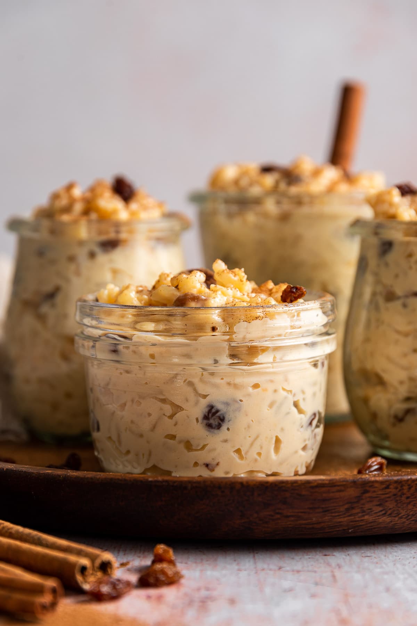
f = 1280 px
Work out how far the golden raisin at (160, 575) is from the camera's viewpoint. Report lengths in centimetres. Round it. It's roughly 40 cm from the lens.
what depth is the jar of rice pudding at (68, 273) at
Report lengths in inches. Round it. The jar of rice pudding at (68, 273) sits about 20 in away.
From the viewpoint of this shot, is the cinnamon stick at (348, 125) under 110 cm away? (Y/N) Y
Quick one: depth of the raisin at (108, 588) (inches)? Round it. It's roughly 15 in from the lens.
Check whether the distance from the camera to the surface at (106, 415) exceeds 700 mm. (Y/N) N
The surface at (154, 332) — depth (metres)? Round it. The camera is 0.43 m from the surface at (154, 332).
